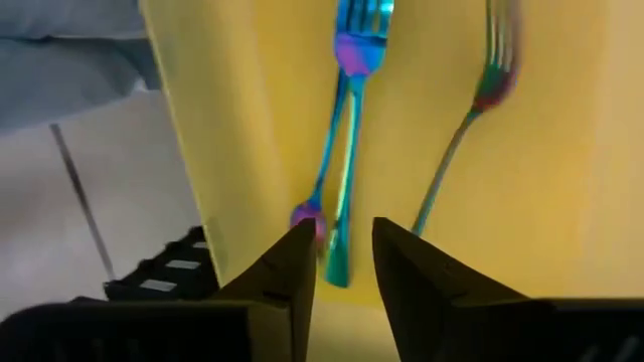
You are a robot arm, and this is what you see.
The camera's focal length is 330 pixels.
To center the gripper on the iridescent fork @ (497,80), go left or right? right
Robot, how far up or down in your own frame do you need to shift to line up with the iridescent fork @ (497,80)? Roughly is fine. 5 cm up
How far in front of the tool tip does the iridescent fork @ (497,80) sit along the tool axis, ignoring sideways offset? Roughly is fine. about 6 cm
